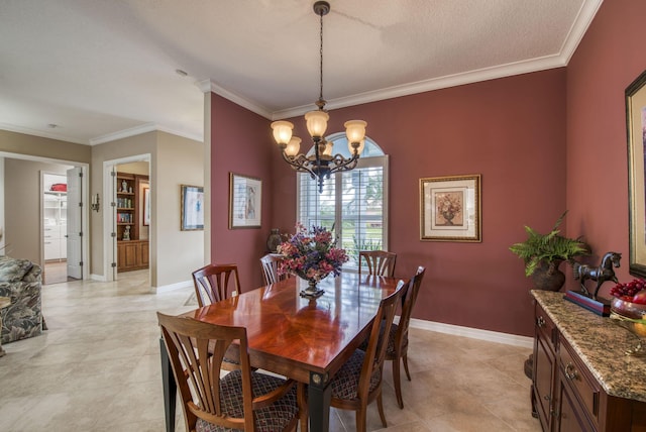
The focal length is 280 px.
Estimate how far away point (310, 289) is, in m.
2.170
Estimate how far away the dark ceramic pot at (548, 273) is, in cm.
218.4
